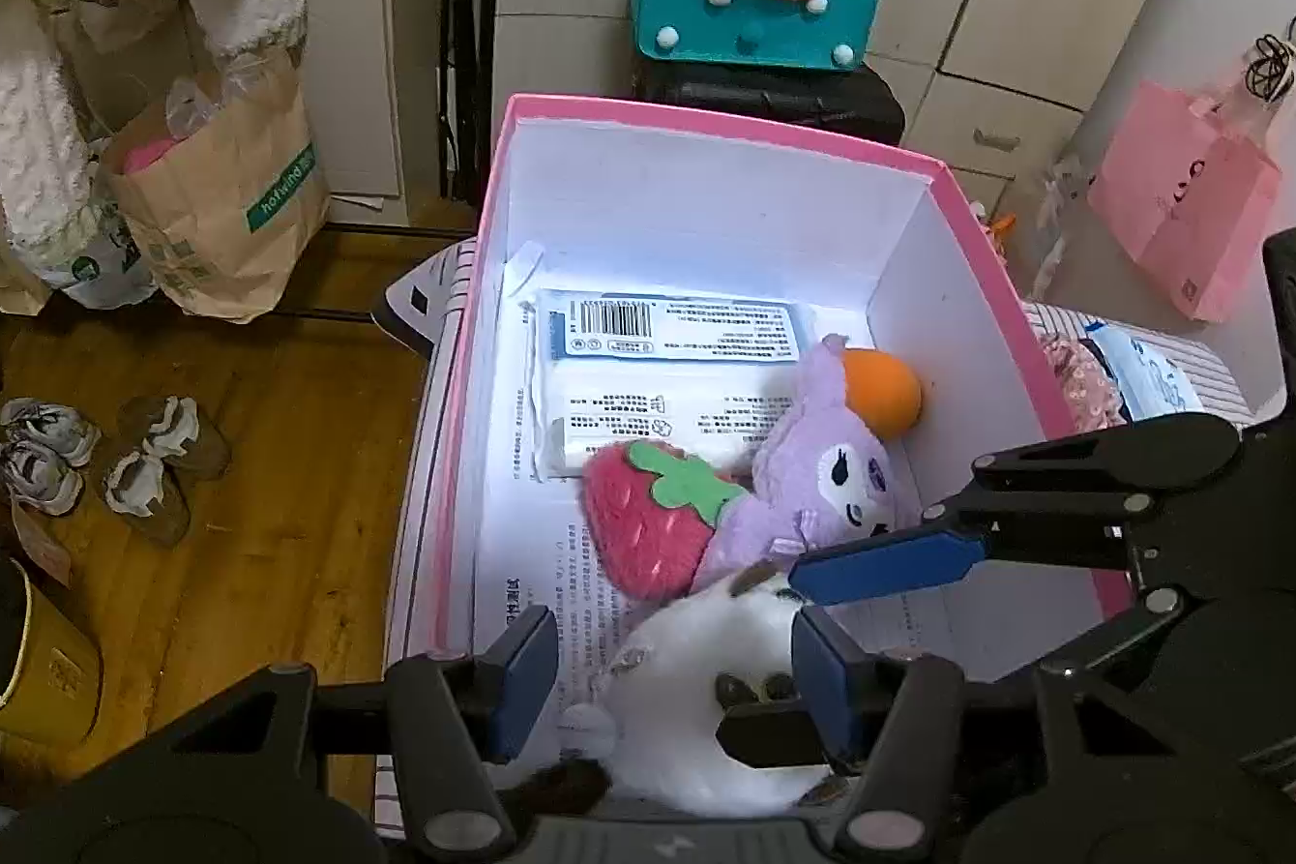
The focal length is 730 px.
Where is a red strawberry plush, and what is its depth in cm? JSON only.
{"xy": [641, 524], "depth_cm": 26.2}
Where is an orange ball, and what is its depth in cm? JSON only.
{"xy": [888, 394], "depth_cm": 32.6}
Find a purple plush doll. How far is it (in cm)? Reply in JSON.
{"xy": [815, 457], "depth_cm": 27.0}
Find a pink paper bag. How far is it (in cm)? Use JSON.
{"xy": [1188, 205], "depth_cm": 79.6}
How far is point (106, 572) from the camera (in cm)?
84.2
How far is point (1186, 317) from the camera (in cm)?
88.4
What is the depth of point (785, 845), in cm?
5.8
